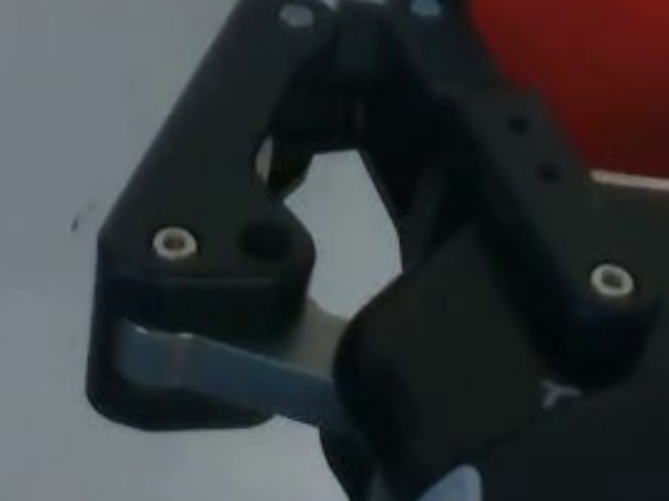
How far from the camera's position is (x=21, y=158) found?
48.8 cm

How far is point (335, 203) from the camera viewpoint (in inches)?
19.88

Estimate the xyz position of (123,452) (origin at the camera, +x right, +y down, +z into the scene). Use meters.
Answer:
(-0.084, 0.080, 0.616)

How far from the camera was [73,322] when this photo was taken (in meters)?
0.55

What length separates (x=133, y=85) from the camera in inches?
18.31

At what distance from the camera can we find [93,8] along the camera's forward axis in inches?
17.39

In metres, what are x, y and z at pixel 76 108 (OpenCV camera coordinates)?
(-0.080, -0.044, 0.472)

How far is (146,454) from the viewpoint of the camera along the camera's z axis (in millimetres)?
618

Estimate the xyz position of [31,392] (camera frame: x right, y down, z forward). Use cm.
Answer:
(-11.4, 5.4, 58.5)

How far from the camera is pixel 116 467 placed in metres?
0.62

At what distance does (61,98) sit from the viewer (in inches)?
18.45

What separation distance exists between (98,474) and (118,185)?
17.3 cm

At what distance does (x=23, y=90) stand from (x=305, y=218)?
103 mm

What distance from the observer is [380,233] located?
0.52 m
